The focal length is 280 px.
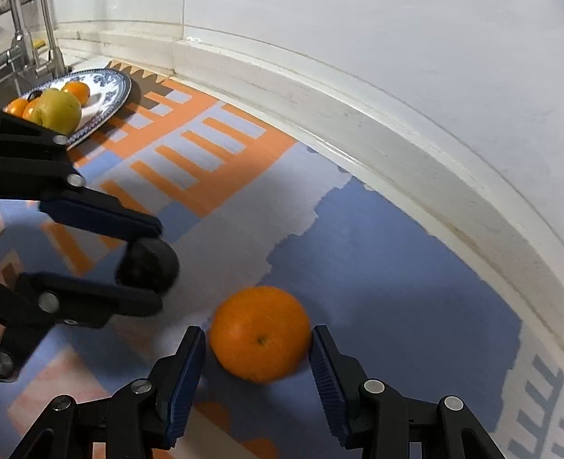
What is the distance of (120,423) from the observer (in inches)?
2.00

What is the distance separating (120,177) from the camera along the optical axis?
17.1cm

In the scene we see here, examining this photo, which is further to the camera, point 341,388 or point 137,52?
point 137,52

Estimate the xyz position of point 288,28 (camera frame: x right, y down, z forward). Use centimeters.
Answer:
(1.0, -17.1, 19.4)

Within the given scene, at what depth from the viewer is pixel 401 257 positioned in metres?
0.17

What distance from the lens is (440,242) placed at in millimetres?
187

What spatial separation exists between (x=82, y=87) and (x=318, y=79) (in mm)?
229

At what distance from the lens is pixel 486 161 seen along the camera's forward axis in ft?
0.55

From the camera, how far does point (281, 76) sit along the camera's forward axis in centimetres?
21.6

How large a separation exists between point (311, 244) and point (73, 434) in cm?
14.8

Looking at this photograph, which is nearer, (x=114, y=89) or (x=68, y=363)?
(x=68, y=363)

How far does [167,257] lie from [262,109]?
0.18 meters

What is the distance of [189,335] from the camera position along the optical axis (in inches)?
4.02

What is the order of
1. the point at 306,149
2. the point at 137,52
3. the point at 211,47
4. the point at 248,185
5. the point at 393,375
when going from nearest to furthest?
1. the point at 393,375
2. the point at 248,185
3. the point at 306,149
4. the point at 211,47
5. the point at 137,52

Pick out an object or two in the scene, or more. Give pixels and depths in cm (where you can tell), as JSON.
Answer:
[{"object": "orange", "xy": [259, 340], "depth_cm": 9.8}, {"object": "blue-and-white plate", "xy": [120, 84], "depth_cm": 23.2}, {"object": "faucet", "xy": [48, 26]}, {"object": "mat", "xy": [389, 239], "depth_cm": 17.9}, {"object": "dark fruit", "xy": [147, 264], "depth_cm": 10.9}]

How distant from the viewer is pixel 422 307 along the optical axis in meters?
0.15

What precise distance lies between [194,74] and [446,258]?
297 mm

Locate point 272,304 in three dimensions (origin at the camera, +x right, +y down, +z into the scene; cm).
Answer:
(-0.3, 2.9, 10.7)
